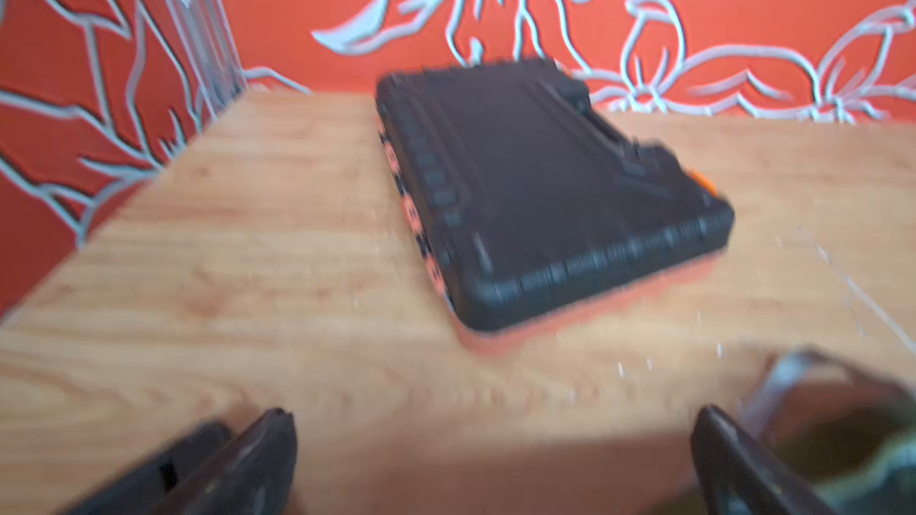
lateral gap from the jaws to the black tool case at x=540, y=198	right: 30 millimeters
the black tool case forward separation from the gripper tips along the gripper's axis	163 millimeters
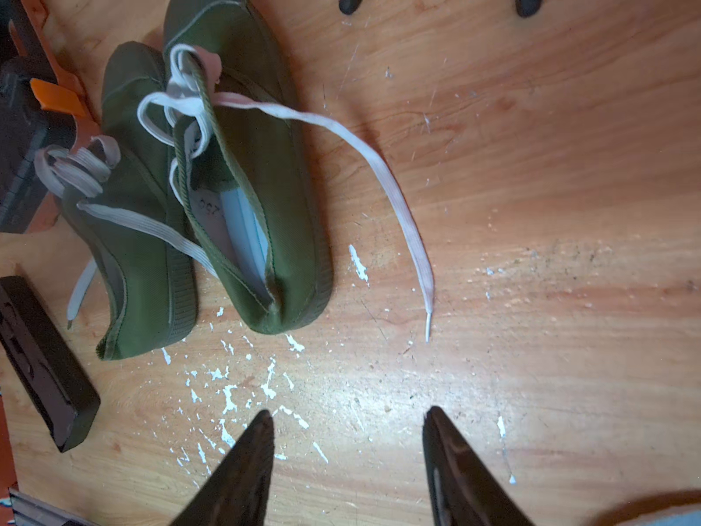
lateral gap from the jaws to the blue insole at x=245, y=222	left: 86 millimeters
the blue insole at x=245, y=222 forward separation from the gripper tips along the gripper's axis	156 millimeters
